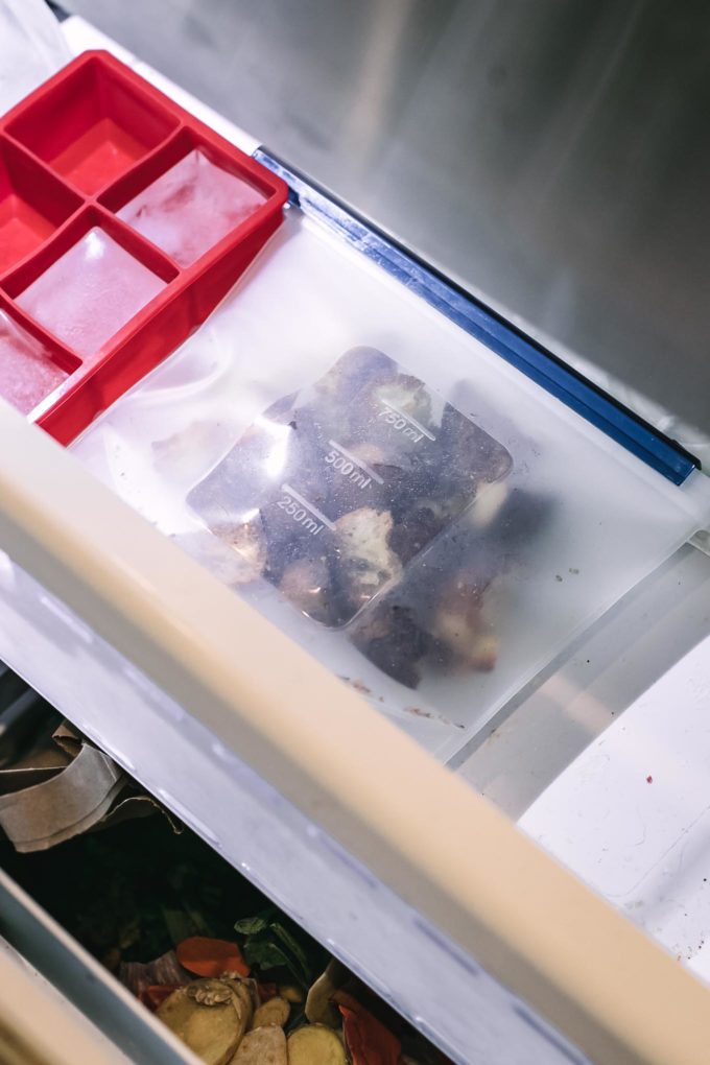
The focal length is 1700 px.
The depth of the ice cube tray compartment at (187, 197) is 639 mm.
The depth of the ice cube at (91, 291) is 620 mm.
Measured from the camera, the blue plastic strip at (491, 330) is 626 mm away.
